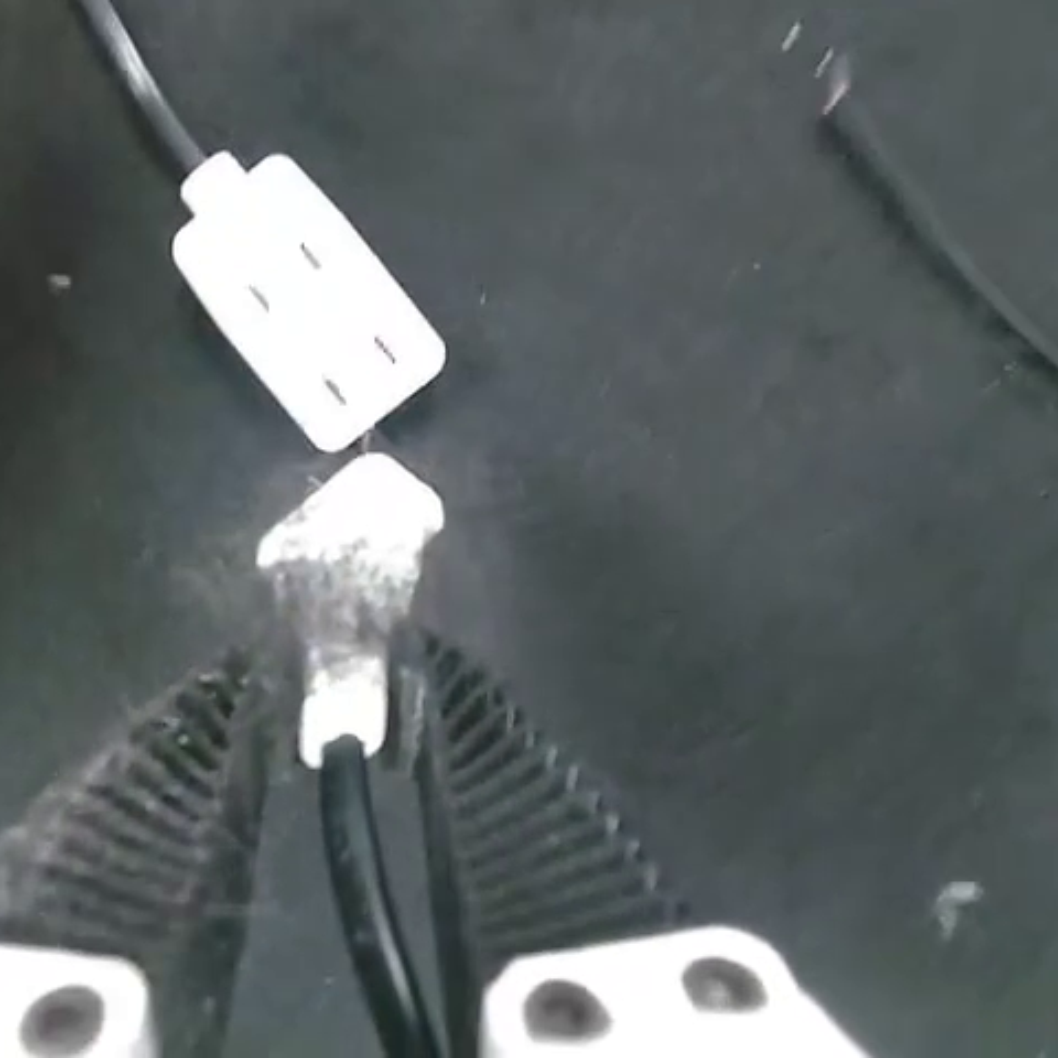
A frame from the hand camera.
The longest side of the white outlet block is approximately 5.8 cm.
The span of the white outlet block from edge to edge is 3.1 cm.
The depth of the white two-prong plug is 11.5 cm.
